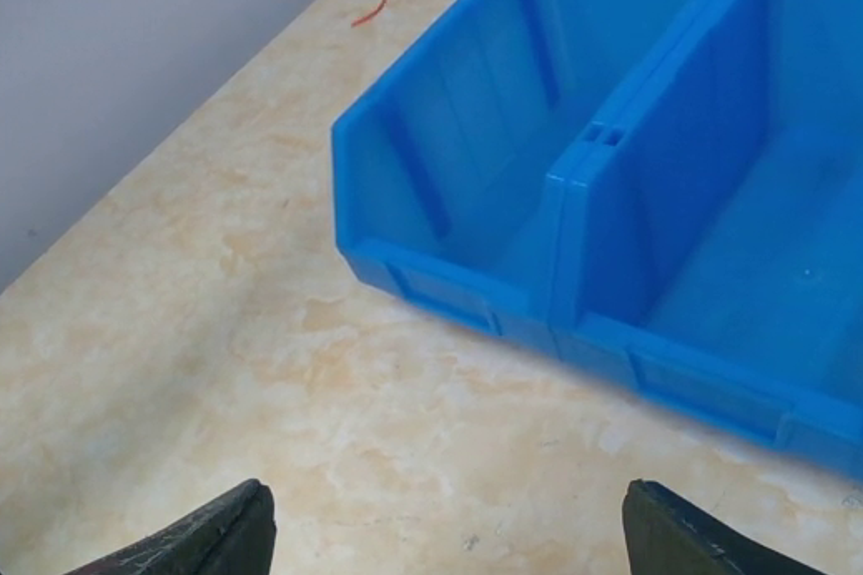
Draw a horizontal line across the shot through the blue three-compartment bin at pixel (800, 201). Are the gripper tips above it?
no

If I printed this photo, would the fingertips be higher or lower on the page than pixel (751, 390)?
lower

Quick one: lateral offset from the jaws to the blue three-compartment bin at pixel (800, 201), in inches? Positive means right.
7

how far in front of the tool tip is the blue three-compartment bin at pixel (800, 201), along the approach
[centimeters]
26

